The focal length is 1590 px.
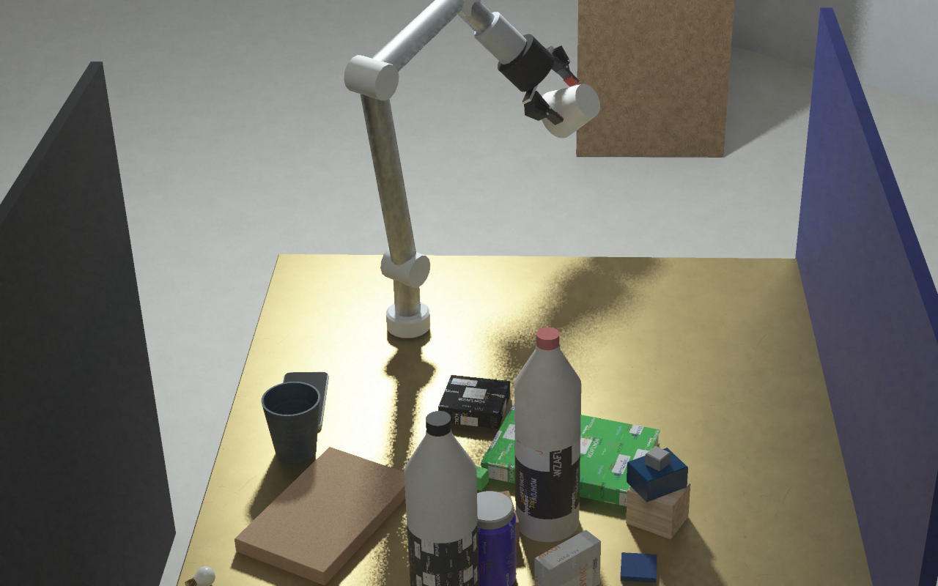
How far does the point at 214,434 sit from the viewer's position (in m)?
3.503

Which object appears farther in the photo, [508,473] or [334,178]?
[334,178]

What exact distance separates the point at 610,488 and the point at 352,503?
0.360 meters

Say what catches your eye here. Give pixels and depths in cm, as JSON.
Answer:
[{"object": "box", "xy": [475, 401], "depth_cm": 240.4}, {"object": "cup", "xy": [292, 420], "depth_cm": 227.0}]

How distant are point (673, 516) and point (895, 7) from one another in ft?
10.047

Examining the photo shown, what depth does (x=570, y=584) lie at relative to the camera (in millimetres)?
2053

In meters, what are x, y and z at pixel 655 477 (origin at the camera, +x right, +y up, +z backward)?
(0.249, -0.247, -2.131)

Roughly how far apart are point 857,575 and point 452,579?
1.796 ft

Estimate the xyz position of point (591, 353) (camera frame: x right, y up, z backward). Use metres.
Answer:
(0.196, -0.097, -2.555)

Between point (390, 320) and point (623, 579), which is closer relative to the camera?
point (623, 579)

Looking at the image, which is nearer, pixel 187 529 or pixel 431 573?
pixel 431 573

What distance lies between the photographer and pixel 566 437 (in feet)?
6.837

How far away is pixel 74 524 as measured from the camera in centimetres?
254.9

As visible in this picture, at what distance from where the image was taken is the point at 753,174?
4.482m

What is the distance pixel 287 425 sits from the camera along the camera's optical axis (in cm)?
227.6

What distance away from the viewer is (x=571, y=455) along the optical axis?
2.106 metres

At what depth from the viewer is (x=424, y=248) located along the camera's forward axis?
13.690 feet

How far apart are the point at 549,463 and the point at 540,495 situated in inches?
2.22
